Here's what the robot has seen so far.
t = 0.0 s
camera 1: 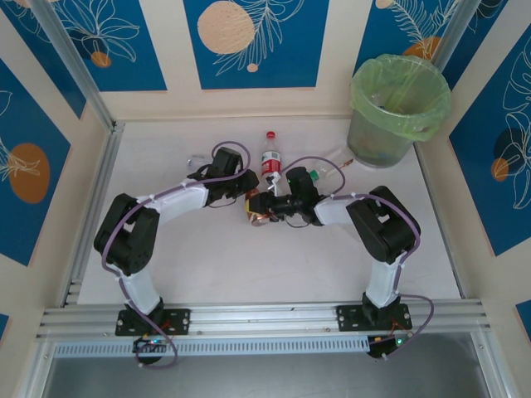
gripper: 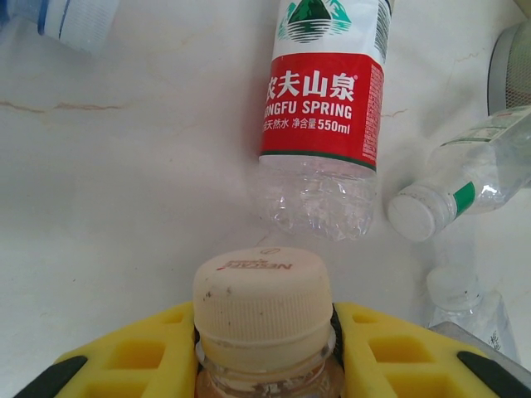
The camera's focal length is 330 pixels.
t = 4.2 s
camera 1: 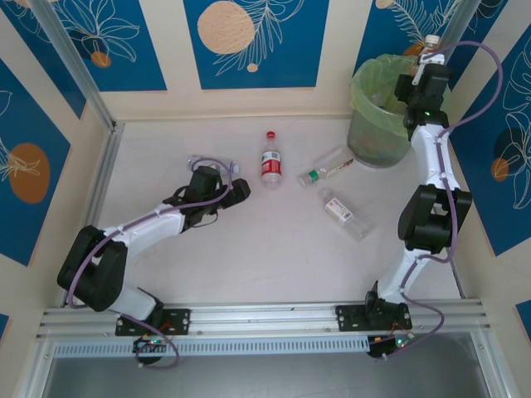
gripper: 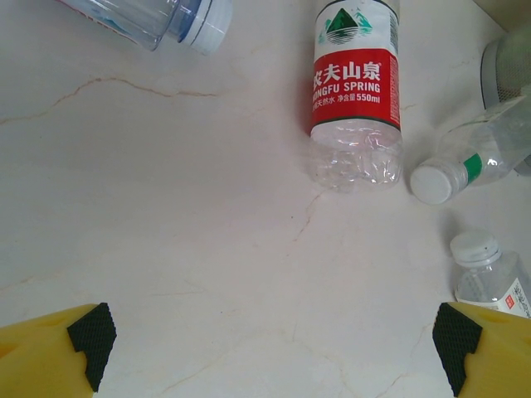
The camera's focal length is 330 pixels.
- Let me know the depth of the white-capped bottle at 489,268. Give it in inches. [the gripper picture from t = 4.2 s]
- 12 inches.
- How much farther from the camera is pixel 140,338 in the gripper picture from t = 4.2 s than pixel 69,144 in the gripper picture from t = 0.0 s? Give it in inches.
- 1 inch.
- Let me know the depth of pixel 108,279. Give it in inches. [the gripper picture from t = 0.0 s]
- 6 inches.
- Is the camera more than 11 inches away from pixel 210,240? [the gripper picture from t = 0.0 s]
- No.
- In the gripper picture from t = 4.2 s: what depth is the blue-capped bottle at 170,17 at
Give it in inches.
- 6 inches.
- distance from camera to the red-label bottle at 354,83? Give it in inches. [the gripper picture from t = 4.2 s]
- 8 inches.
